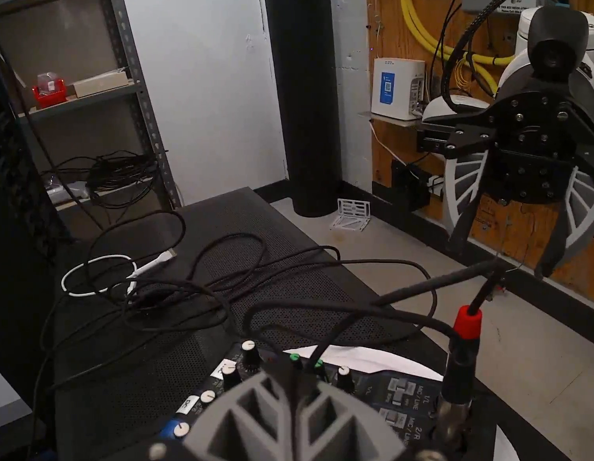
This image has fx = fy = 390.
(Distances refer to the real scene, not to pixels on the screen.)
Can you measure the spot at pixel (213,76) to the spot at pixel (252,17)? Use a full sentence.
The segment joining the spot at pixel (213,76) and the spot at pixel (252,17) has a length of 0.3 m.
Can you measure the spot at pixel (203,142) to the spot at pixel (176,55)? Use a full sentence.
The segment joining the spot at pixel (203,142) and the spot at pixel (176,55) has a length of 0.4 m.
Can you measure the spot at pixel (26,151) to the spot at pixel (169,95)? Use a full sentence.
The segment joining the spot at pixel (26,151) and the spot at pixel (169,95) has a length of 1.1 m.
How far is the spot at pixel (169,95) from where the picture was taken? Use a full sentence.
In camera coordinates, the spot at pixel (169,95) has a depth of 1.7 m.
What's the camera's distance to the spot at pixel (479,357)? Use a full sentence.
From where the picture was taken, the spot at pixel (479,357) is about 1.1 m away.
From where the camera is, is the spot at pixel (26,151) the more distant one compared to the spot at pixel (203,142)?
No
distance from camera to the spot at pixel (213,76)? Use a full sentence.
The spot at pixel (213,76) appears at a camera distance of 1.7 m.
